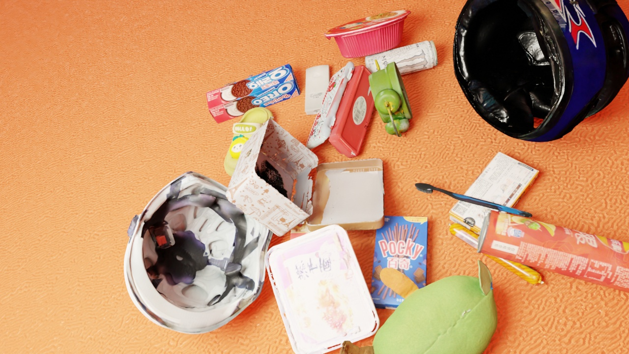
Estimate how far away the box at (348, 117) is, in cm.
92.4
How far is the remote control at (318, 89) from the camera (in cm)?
100.9
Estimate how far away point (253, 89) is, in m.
0.998
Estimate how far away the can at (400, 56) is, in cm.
96.7
